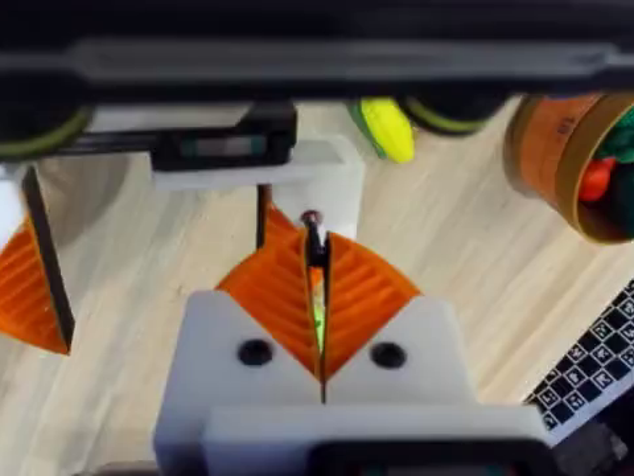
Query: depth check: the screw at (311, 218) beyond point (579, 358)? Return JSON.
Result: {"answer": false}
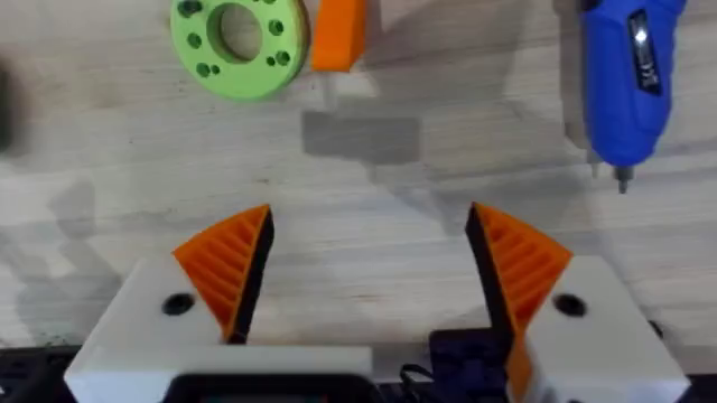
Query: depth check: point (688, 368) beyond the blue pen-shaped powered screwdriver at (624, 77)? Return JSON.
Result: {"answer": true}
